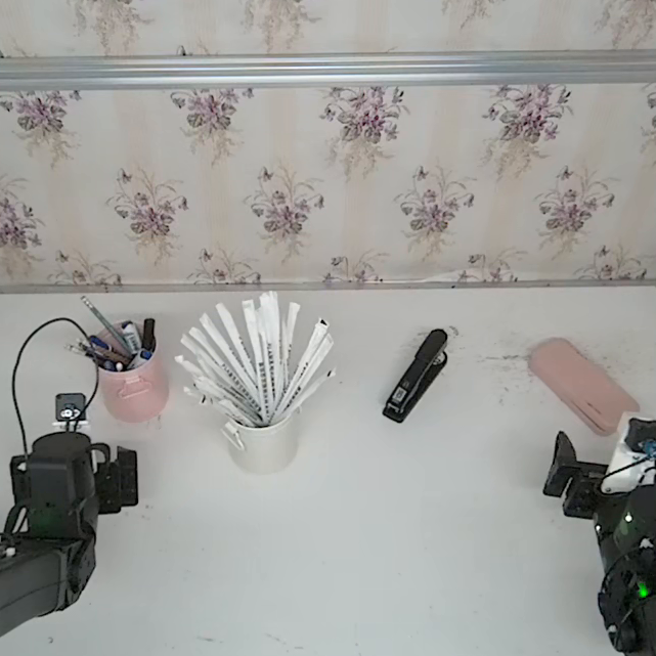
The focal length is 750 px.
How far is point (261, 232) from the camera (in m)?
1.200
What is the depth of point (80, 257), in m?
1.232
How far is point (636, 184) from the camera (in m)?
1.138
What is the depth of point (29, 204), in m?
1.141
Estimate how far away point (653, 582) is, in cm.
72.2
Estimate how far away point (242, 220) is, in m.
1.182
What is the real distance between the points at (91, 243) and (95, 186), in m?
0.107
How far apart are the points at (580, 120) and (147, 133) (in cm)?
61.4
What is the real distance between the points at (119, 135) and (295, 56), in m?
0.273
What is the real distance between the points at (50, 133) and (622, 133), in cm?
81.8
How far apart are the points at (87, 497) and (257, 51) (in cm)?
60.4
